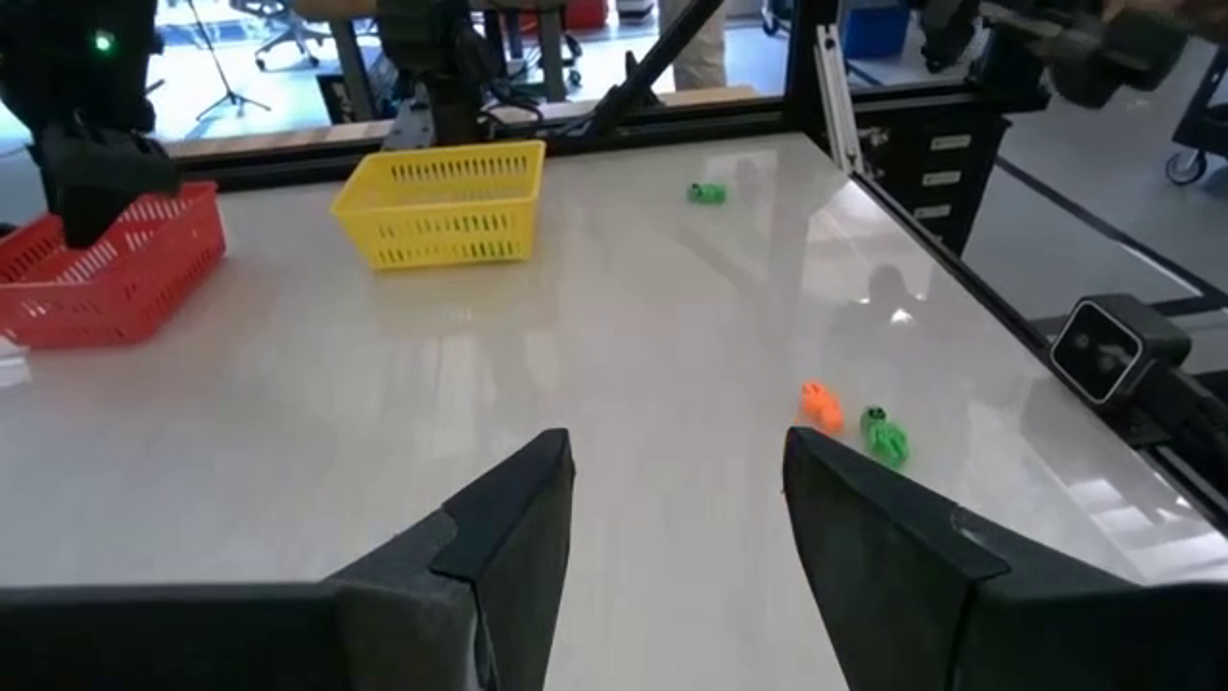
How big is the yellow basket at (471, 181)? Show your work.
Real size ≈ 14.4 cm
Edge pixels: (332, 213), (537, 199)
Apparent size = √((537 − 332)² + (213 − 199)²) = 205 px
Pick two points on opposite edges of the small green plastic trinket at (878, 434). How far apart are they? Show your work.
Real size ≈ 2.9 cm
Edge pixels: (861, 417), (905, 461)
Apparent size = √((905 − 861)² + (461 − 417)²) = 62 px
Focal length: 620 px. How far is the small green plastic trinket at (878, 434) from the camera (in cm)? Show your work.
Distance = focal length × real size ÷ apparent size = 620 × 2.9 ÷ 62 = 29.0 cm
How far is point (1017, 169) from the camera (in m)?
2.355
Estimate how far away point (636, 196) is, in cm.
56.6
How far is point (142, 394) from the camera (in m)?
0.374
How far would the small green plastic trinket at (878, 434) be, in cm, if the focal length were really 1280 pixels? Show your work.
Distance = focal length × real size ÷ apparent size = 1280 × 2.9 ÷ 62 = 59.9 cm
